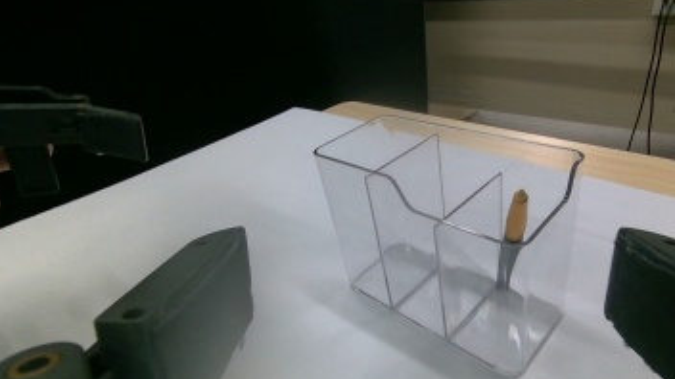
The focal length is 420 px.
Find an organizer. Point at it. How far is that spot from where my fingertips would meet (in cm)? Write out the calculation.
Where the fingertips would meet: at (423, 243), depth ≈ 11.2 cm
Organizer: at (420, 188), depth ≈ 24.5 cm
Ahead = object depth - fingertip depth = 24.5 - 11.2 = 13.3 cm
Right of the fingertips ≈ 0.9 cm
Down from the fingertips ≈ -2.4 cm
Straight-line distance = sqrt(ahead^2 + right^2 + down^2) = sqrt(13.3^2 + 0.9^2 + (-2.4)^2) = 13.5 cm
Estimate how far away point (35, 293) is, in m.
0.329
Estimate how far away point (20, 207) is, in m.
0.708
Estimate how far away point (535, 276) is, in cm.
17.8
